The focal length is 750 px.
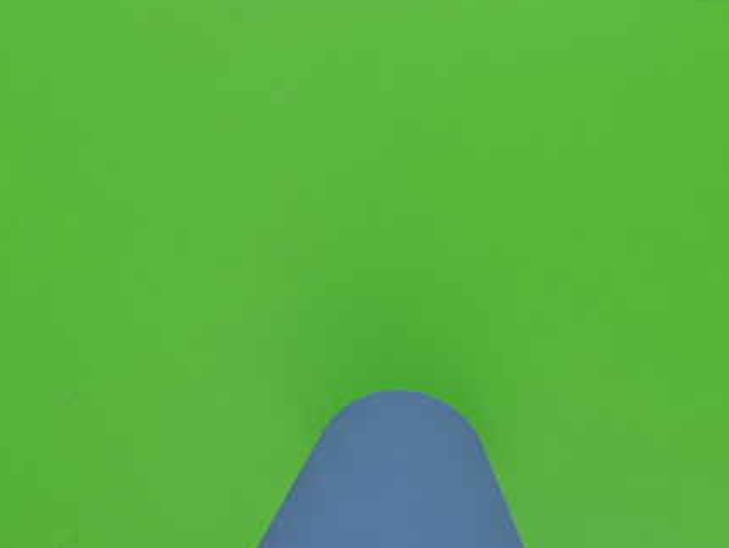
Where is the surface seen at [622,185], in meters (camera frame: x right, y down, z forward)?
(0.068, -0.023, 0.200)

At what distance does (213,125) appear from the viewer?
0.205m

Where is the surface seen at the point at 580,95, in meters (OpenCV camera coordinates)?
(0.056, -0.046, 0.195)

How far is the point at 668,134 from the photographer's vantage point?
19.6 centimetres

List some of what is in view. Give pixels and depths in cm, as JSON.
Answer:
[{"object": "cup", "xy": [392, 536], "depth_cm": 13.4}]

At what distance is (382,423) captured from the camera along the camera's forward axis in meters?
0.192

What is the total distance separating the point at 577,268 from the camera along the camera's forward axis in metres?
0.207

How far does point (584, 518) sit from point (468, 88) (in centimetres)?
13.1

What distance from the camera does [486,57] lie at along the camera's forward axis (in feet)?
0.639

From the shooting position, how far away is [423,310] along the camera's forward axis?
0.701ft

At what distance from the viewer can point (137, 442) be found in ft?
0.760

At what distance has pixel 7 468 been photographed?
0.780ft
